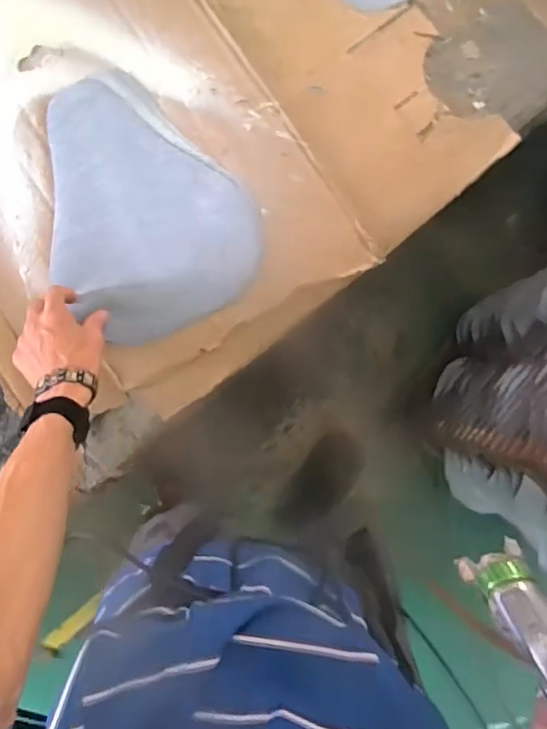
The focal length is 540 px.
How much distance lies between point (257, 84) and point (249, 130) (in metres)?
0.065

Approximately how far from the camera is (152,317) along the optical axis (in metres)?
0.654

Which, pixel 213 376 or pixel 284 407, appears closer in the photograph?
pixel 213 376

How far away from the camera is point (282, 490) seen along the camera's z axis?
61.70 inches

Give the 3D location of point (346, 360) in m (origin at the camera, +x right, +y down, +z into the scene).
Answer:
(0.191, -0.022, 1.536)

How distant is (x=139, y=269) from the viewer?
64.1 centimetres

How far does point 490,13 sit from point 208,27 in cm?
41.4

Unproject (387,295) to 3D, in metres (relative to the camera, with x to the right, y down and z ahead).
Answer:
(0.355, -0.231, 1.777)

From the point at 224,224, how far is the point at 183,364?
0.183 m

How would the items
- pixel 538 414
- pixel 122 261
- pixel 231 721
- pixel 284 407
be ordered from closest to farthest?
pixel 231 721 < pixel 122 261 < pixel 538 414 < pixel 284 407

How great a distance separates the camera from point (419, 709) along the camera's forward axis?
42.1 cm

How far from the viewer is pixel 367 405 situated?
1.522 meters

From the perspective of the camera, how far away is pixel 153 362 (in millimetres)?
667

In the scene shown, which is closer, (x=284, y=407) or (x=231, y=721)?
(x=231, y=721)

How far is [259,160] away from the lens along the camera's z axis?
2.174 feet

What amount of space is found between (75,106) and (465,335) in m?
1.053

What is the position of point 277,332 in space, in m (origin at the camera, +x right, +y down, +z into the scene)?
(0.002, -0.044, 0.690)

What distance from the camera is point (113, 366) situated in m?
0.654

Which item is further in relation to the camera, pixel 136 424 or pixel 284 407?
pixel 284 407

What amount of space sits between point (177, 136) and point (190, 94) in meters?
0.059

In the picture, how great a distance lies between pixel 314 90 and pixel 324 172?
11.7 cm

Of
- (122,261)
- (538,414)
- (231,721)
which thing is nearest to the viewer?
(231,721)

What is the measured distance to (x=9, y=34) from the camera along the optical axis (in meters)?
0.599
